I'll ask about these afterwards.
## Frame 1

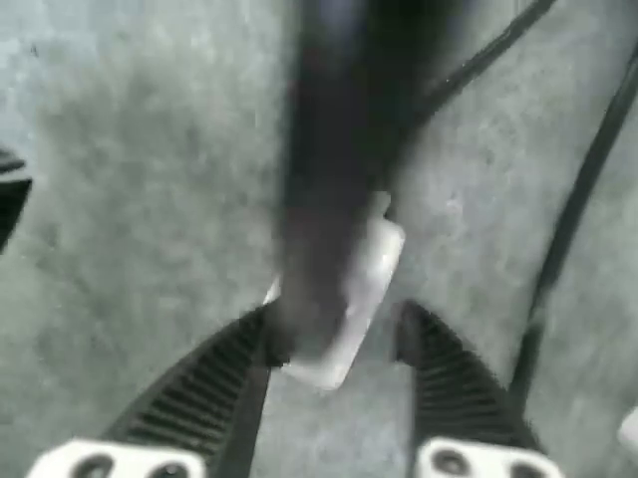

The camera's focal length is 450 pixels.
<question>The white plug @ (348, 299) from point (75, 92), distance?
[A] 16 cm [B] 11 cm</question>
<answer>B</answer>
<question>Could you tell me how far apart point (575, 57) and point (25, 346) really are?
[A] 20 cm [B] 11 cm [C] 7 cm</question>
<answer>A</answer>
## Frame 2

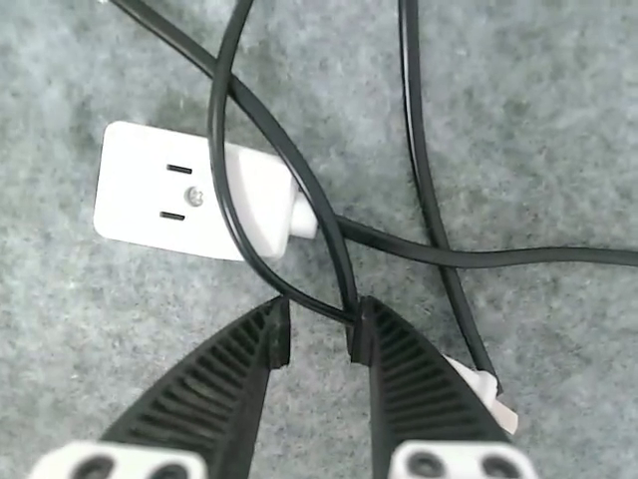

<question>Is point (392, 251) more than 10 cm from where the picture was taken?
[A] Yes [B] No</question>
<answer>A</answer>
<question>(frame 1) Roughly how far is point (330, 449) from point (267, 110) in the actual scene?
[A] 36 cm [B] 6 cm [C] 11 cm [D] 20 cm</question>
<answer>C</answer>
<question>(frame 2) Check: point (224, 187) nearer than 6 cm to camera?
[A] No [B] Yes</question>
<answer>A</answer>
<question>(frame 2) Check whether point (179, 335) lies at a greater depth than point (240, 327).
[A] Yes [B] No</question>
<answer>A</answer>
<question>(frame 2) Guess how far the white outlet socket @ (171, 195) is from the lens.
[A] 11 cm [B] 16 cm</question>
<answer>A</answer>
